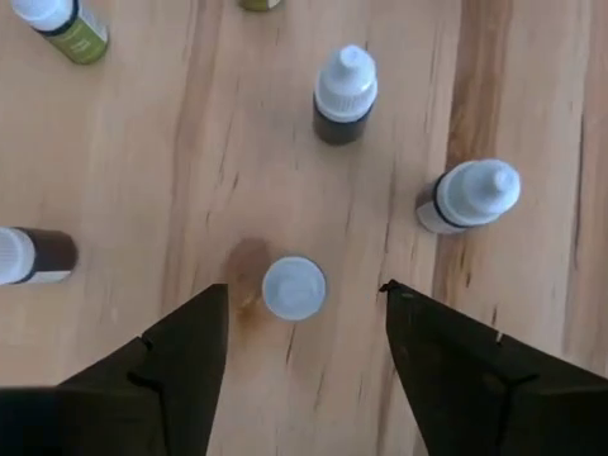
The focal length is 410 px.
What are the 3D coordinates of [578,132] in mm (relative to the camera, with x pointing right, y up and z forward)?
(94, 33, 149)

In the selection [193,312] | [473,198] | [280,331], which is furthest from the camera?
[280,331]

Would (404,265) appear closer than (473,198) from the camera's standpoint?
No

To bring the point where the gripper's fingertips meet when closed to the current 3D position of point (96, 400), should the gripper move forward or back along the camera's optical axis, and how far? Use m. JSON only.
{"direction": "back", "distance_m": 0.069}

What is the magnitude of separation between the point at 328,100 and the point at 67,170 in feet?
0.340

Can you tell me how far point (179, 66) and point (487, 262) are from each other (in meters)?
0.132

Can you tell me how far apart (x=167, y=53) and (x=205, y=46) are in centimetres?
1.5

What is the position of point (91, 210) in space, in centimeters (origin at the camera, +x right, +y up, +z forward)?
(-8.0, 0.6, 14.9)

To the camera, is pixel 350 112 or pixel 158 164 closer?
pixel 350 112

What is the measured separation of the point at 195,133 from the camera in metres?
0.150

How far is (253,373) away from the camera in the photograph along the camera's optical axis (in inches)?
5.64

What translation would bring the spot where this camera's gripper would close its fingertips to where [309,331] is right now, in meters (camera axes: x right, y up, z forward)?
(0.000, -0.017, 0.035)

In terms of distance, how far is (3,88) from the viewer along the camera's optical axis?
0.153 metres

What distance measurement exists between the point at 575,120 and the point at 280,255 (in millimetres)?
112

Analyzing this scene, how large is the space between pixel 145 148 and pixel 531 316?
0.149 m

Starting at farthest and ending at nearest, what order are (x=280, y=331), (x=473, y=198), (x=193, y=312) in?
(x=280, y=331) → (x=473, y=198) → (x=193, y=312)

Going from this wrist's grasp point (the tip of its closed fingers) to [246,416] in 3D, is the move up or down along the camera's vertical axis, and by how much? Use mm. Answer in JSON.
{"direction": "down", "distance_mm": 47}

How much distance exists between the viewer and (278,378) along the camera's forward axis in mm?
143

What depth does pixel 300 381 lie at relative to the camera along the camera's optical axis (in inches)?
5.63

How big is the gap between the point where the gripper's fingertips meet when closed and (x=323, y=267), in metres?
0.037

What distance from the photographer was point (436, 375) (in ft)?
0.267

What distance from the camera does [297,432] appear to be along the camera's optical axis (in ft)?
0.465

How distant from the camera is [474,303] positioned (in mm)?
145

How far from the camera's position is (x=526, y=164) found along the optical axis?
148mm

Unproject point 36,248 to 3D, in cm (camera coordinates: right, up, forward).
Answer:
(-8.6, -0.7, 12.5)

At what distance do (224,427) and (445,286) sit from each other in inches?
3.58

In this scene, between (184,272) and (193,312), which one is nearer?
(193,312)
